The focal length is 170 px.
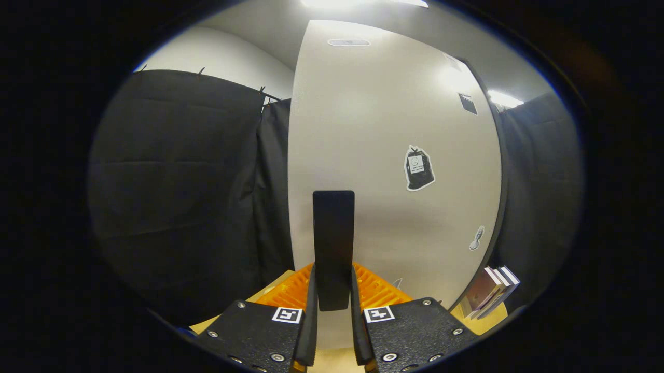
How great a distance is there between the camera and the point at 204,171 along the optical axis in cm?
72.9

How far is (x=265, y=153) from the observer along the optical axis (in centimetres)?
108.8

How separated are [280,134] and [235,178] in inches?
18.69

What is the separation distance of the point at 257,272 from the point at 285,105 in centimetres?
143.2

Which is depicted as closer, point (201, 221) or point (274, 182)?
point (201, 221)

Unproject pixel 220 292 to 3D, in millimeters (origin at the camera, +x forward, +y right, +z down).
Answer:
(662, -707, 694)

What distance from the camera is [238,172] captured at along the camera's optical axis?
37.99 inches

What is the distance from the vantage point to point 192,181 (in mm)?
660

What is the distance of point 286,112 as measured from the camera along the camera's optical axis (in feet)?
3.69

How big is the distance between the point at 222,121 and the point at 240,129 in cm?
16.9

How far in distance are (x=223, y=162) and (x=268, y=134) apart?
16.69 inches

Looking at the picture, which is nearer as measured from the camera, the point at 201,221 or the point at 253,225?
the point at 201,221

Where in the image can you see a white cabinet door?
(394, 134)

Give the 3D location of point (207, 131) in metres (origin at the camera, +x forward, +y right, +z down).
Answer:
(0.717, -0.757, -0.417)

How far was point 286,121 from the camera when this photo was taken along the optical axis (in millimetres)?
1113

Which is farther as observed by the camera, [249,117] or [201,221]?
[249,117]

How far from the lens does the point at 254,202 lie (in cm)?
102.6

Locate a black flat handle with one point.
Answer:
(334, 233)

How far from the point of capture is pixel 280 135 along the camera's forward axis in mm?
1100
